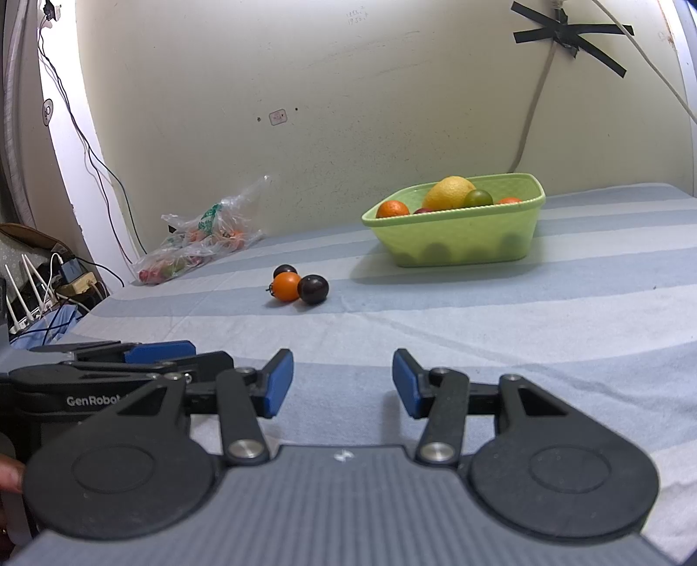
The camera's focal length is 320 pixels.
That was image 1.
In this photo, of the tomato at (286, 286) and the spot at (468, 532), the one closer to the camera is the spot at (468, 532).
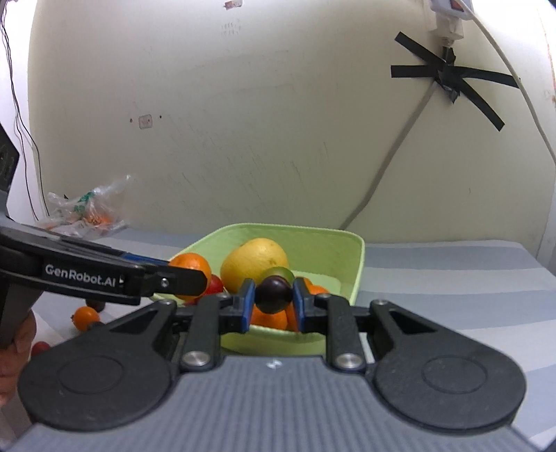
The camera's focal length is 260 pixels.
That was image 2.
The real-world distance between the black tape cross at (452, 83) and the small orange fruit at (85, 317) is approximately 20.6in.
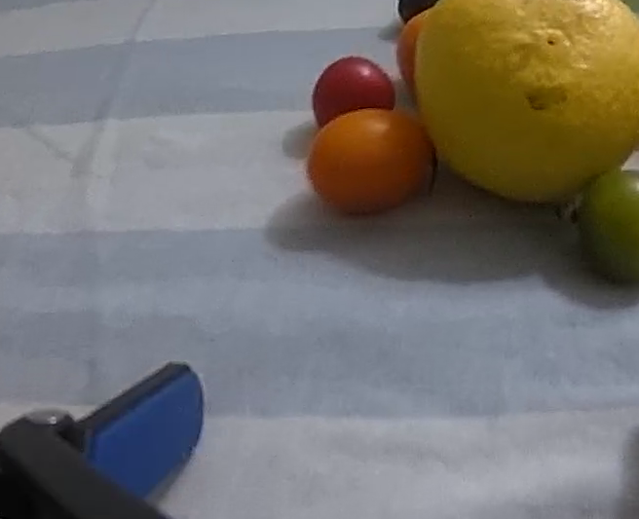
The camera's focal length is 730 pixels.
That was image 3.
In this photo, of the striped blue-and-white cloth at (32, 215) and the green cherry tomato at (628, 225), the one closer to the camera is the green cherry tomato.
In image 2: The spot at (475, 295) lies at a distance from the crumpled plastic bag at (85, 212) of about 26.8in.
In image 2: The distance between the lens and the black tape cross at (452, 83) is 10.0in.
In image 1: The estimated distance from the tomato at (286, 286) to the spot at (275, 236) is 13.6in.
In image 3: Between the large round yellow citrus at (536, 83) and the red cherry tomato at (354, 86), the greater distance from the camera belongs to the red cherry tomato.
